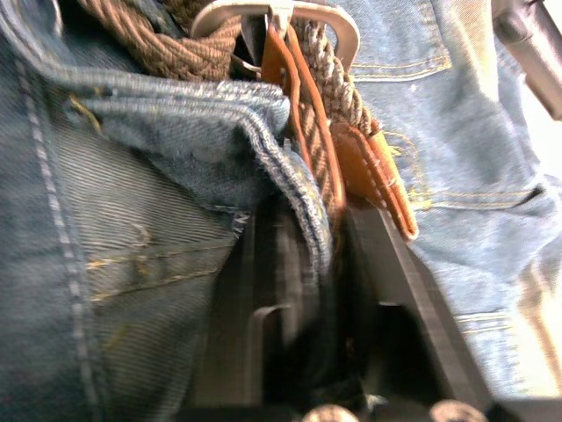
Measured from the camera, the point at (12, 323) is 3.0 inches away.
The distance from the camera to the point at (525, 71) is 15.7 inches.
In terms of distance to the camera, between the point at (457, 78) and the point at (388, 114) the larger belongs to the point at (457, 78).
